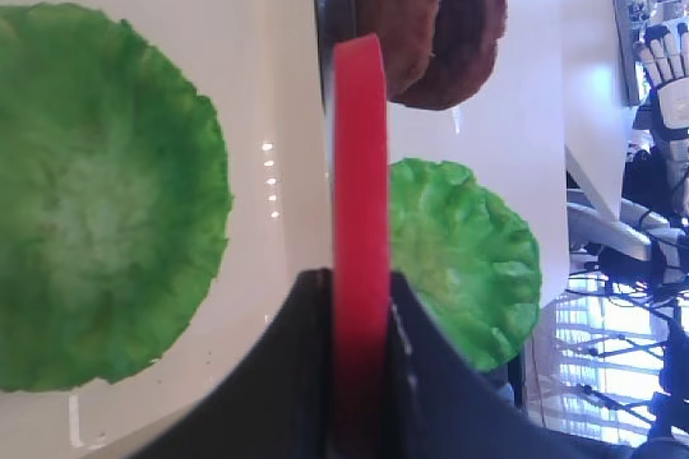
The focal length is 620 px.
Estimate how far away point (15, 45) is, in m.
0.187
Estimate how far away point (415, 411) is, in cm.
7.2
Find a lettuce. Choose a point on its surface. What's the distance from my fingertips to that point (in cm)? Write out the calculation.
Where the fingertips would meet: pixel (352, 297), depth: about 12.1 cm
Lettuce: pixel (86, 199), depth: about 20.1 cm
Forward = object depth - fingertip depth = 20.1 - 12.1 = 8.0 cm
Right of the fingertips: about -8.5 cm
Down from the fingertips: about -1.3 cm
Distance = sqrt(forward^2 + right^2 + down^2) = sqrt(8.0^2 + (-8.5)^2 + (-1.3)^2) = 11.7 cm
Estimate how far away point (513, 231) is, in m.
0.309
